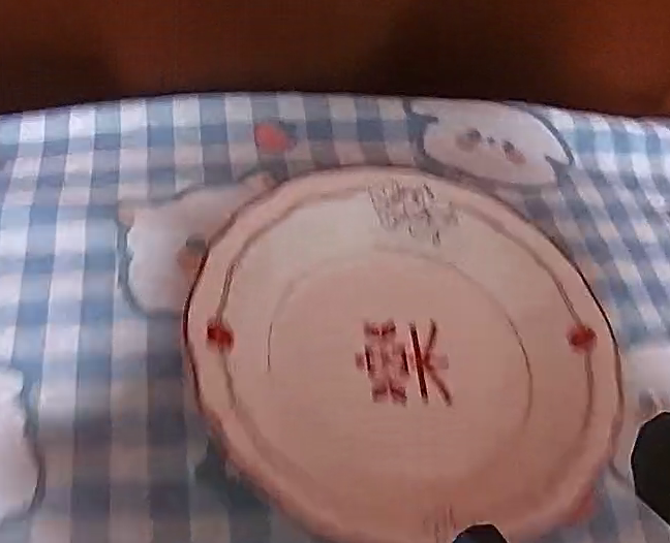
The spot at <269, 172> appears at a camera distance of 0.33 meters.
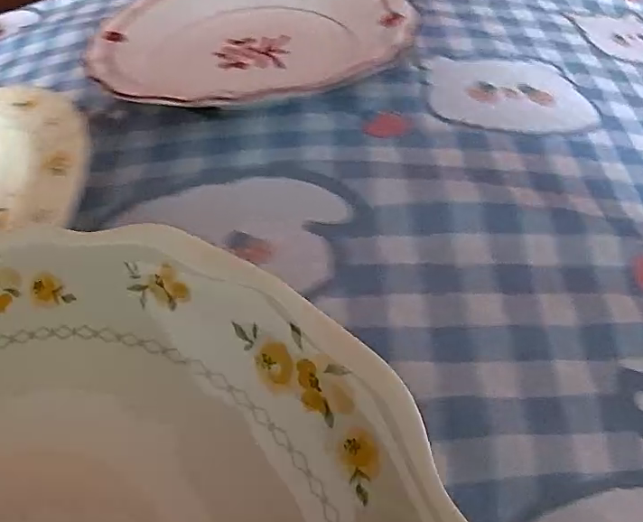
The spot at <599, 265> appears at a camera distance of 0.21 meters.
